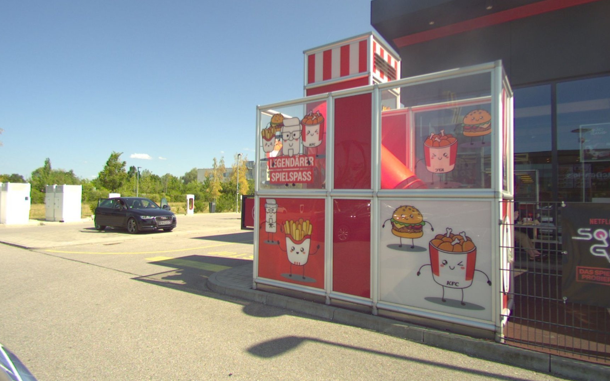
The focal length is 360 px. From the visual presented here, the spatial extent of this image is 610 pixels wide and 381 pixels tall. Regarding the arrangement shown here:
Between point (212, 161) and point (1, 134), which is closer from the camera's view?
point (1, 134)

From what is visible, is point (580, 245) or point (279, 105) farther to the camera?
point (279, 105)

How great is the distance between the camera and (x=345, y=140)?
426 centimetres

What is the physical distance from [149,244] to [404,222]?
872cm

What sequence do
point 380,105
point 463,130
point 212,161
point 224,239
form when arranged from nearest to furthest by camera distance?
point 380,105 → point 463,130 → point 224,239 → point 212,161

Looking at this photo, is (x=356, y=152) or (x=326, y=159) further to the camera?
(x=326, y=159)

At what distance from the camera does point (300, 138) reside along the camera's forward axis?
466 centimetres

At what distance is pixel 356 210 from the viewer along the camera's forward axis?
4.15 m

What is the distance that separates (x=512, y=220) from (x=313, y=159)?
225 centimetres

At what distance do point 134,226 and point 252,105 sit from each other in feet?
35.4

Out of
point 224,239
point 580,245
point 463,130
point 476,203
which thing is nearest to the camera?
point 580,245

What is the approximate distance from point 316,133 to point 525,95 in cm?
245

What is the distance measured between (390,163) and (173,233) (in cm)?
1135

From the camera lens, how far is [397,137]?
3941 mm

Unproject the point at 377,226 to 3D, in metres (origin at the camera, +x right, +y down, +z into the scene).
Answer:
(0.79, 0.38, 3.94)

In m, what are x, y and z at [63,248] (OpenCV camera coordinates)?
(-6.69, 1.57, 9.59)

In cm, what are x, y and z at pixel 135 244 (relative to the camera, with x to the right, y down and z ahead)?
(-505, 158, 1041)

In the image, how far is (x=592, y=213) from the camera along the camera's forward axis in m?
2.90

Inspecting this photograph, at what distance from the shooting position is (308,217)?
14.9ft

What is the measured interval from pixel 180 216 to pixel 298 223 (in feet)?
95.0

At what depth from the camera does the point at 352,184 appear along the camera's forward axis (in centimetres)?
420

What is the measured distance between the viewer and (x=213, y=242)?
10924mm

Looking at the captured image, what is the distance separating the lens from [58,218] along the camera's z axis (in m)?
21.4
